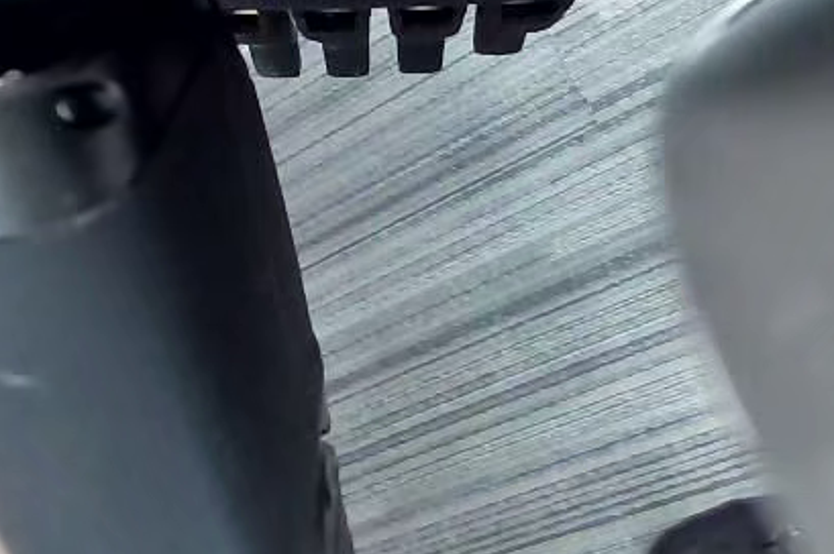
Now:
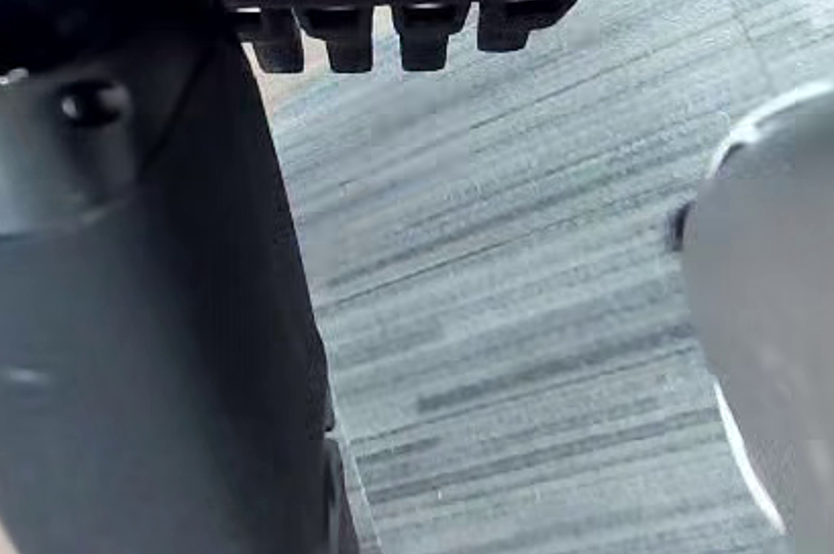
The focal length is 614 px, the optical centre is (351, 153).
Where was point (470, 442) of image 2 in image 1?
[343, 430]
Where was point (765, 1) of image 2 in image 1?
out of view
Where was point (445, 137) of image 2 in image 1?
[300, 148]
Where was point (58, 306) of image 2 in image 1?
on the gripper
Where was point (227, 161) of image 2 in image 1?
on the gripper
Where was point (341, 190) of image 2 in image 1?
hidden
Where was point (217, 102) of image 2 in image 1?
on the gripper
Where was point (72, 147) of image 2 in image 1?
on the gripper
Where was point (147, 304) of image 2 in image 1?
on the gripper
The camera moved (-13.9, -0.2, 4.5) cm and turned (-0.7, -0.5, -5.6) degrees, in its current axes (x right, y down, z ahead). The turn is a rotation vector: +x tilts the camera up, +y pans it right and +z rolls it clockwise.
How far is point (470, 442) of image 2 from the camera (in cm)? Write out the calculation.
Match in image 1: (343, 430)
Lens distortion: small
Corrected for the turn = (343, 430) rotated by (0.7, 0.5, 5.6) degrees = (322, 419)
Disparity in x = 322 - 470 = -148 px
Pixels from centre = 322 - 351 = -29 px
Depth = (focal length * move right - pixels from centre * move ahead) / disparity = (614 * (-13.9) - (-29) * 4.5) / (-148) = (-8534.6 - (-130.5)) / (-148) = -8404.1 / (-148) = 56.8 cm
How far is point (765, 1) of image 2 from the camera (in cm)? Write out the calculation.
Match in image 1: out of view, so can't triangulate
Depth ~ 52.3 cm
